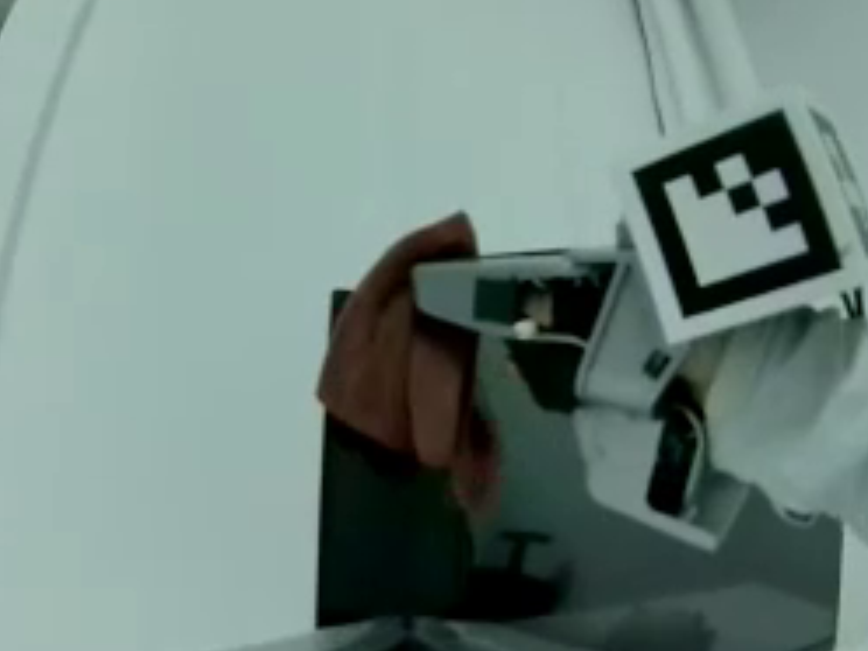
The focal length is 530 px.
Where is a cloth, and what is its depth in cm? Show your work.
Pixel: (400, 362)
Endpoints: (321, 378), (471, 363)
Size in the image = √((471 − 321)² + (378 − 363)²) = 151 px
Actual size ≈ 8.2 cm
Depth = focal length × actual size ÷ size in the image = 530 × 8.2 ÷ 151 = 28.8 cm
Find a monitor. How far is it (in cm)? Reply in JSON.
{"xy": [575, 558], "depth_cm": 41.1}
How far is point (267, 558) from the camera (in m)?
0.549
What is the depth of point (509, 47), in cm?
82.3
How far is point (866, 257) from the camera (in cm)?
12.5
